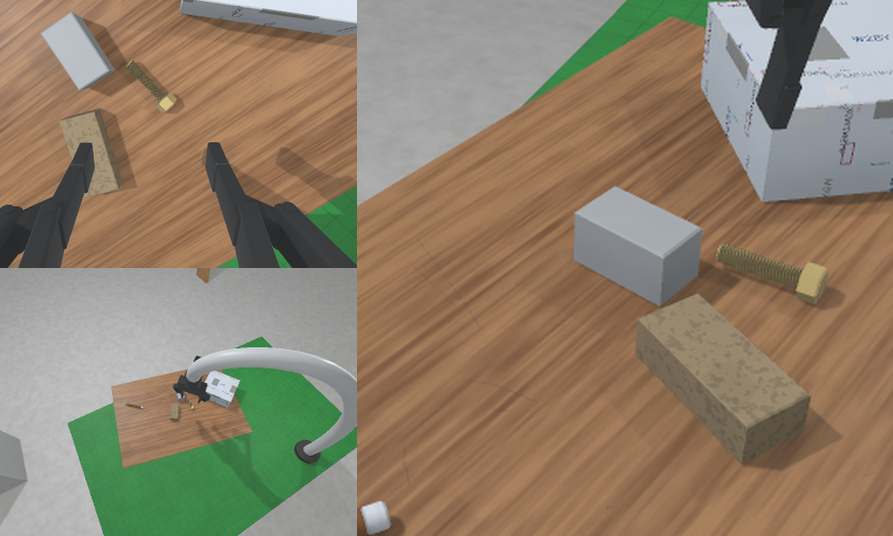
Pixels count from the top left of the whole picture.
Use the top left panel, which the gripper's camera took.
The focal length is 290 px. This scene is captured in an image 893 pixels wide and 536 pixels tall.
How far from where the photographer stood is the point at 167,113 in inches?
10.41

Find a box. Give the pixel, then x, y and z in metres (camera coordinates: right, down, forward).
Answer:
[102, 149], at (-0.067, 0.013, 0.246)

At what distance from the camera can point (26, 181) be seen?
272 millimetres

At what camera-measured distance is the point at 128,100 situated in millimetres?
260

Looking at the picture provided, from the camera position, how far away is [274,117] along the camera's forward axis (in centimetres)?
27.0

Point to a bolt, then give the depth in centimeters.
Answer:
(152, 88), 24.7 centimeters

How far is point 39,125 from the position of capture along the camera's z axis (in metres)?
0.26

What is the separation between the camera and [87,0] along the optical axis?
0.24 m

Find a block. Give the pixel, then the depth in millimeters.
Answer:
(78, 51), 219 millimeters

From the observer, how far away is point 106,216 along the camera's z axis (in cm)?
28.5

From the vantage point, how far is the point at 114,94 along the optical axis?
10.15 inches
